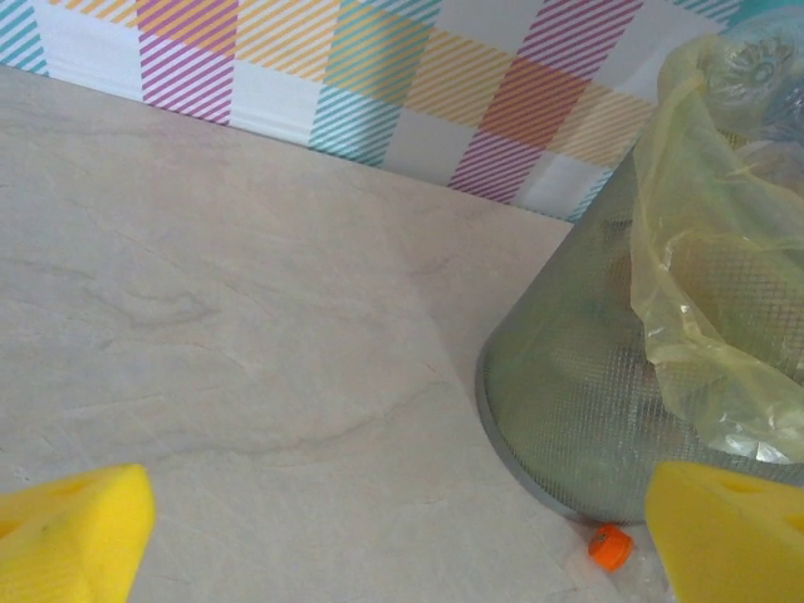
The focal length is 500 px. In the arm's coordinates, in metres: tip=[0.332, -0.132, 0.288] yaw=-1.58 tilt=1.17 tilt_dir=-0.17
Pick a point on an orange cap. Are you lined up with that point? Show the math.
Orange cap: at (609, 545)
Spot straight below the gripper: below the image
Gap right in the image ≈ 0.256 m
Gap up in the image ≈ 0.059 m
Image right, in the arm's axes = (cos(yaw), sin(yaw)) = (cos(-1.58), sin(-1.58)) = (-0.009, -1.000)
Image up, in the arm's axes = (-sin(yaw), cos(yaw)) = (1.000, -0.009)
Move = gap right × image right + gap up × image up = 0.256 × (-0.009, -1.000) + 0.059 × (1.000, -0.009) = (0.057, -0.257) m
Goal = tip + move = (0.332, -0.132) + (0.057, -0.257) = (0.389, -0.389) m
Distance to move = √(0.057² + (-0.257)²) = 0.263 m
Lined up (within 0.02 m)? 0.263 ≥ 0.02, so no
